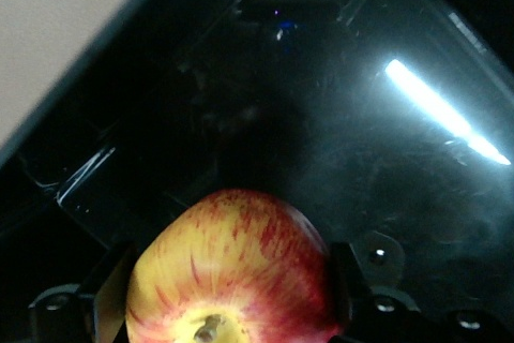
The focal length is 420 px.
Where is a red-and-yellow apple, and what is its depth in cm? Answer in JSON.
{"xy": [228, 284], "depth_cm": 12.3}
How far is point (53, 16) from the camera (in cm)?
20.8
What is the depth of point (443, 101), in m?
0.203
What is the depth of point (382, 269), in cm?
22.8
